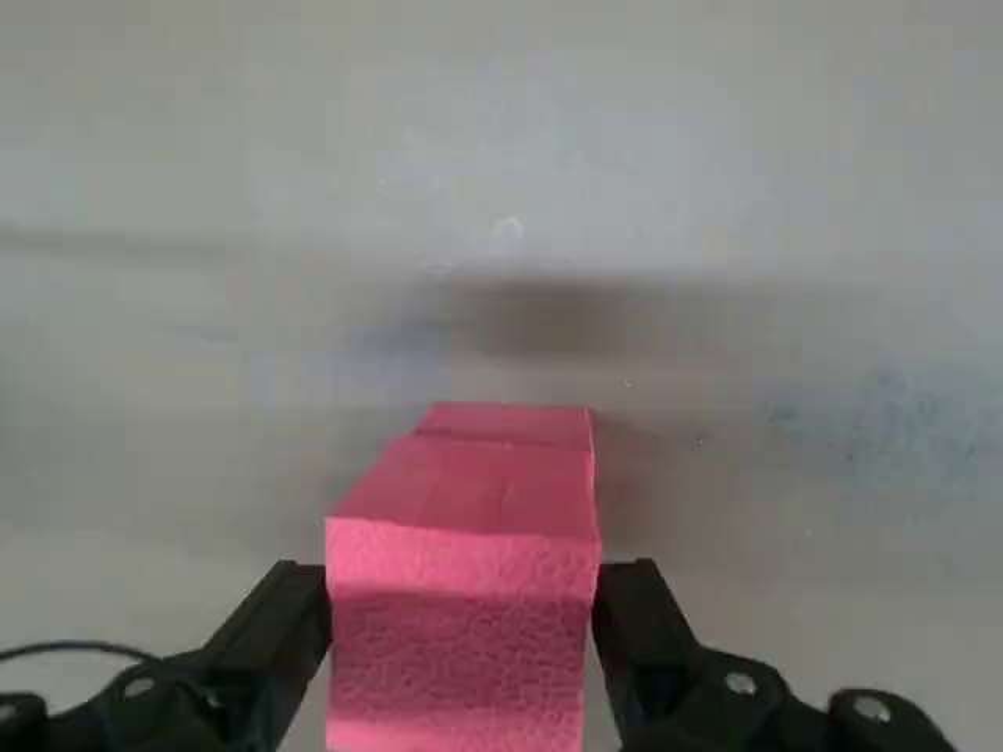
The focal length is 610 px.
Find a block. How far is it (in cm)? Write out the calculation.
Position in the image: (464, 555)
Edge pixels: (328, 577), (594, 577)
Size in the image = 594 - 328 = 266 px
Real size ≈ 5.6 cm
Distance from the camera = focal length · real size / size in the image = 610 · 5.6 / 266 = 12.8 cm
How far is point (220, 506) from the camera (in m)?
0.26
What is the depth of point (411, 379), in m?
0.25
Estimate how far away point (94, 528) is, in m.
0.27
